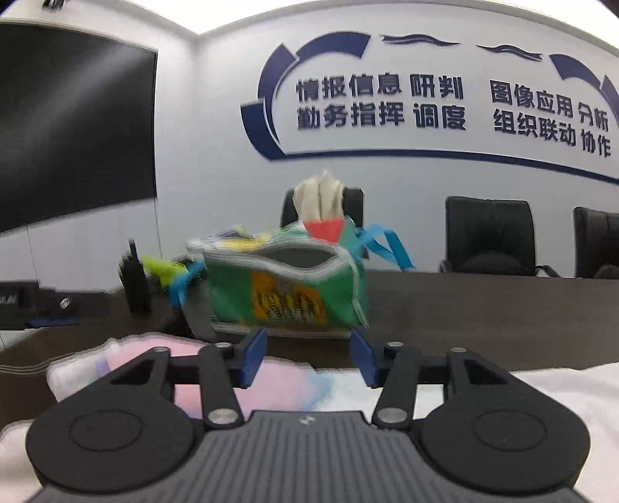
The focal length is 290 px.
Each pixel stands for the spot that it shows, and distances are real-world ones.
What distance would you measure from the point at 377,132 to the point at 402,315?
196.6cm

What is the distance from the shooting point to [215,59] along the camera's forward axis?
89.35 inches

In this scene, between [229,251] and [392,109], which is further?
[392,109]

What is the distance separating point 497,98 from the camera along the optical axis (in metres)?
1.686

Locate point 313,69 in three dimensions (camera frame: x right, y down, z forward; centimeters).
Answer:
(4.6, -164.3, 207.9)

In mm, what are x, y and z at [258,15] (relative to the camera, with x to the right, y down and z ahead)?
(-485, -2396, 2011)

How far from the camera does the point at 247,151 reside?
8.056 ft

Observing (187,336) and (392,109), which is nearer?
(187,336)

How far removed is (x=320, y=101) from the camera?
2.149 m

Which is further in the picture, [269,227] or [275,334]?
[269,227]

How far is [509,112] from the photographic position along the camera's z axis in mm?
1685

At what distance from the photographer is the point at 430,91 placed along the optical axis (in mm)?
1858

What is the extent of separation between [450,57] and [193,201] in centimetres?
264.9

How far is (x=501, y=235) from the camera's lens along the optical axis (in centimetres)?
114.9

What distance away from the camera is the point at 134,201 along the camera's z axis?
6.347 ft

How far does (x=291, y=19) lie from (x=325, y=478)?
2993mm

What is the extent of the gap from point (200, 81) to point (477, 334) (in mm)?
3091

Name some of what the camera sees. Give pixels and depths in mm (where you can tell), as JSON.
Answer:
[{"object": "garment", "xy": [279, 383]}, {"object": "white back wall", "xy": [387, 101], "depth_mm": 1994}, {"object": "green bag", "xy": [286, 286], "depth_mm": 438}, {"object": "long dark bench", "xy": [484, 310], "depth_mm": 507}]
